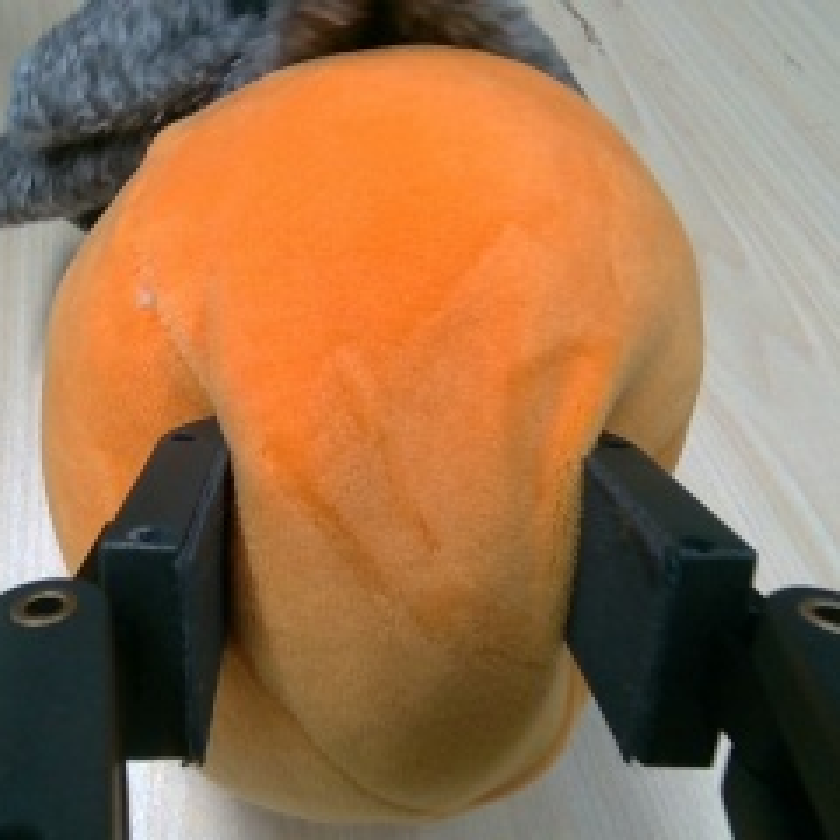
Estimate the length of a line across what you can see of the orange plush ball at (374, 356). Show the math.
True span ≈ 10.0 cm
Edges: (213, 776), (490, 58)
Span in the image = √((490 − 213)² + (776 − 58)²) = 770 px
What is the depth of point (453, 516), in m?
0.082
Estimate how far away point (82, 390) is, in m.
0.101
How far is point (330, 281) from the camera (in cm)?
8.6
